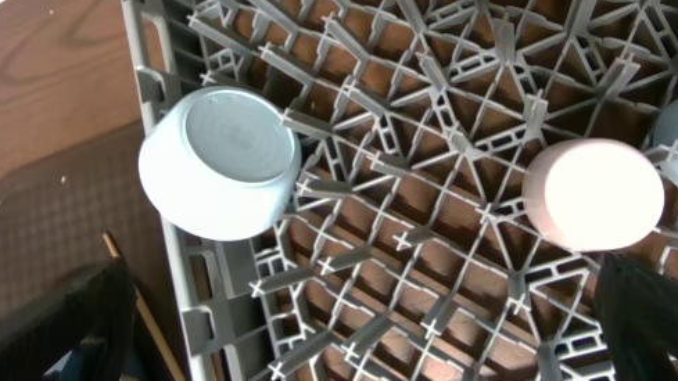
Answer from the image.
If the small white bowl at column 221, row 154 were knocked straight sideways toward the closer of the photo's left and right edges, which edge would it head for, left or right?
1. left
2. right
1
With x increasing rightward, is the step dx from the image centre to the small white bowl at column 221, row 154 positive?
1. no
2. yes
1
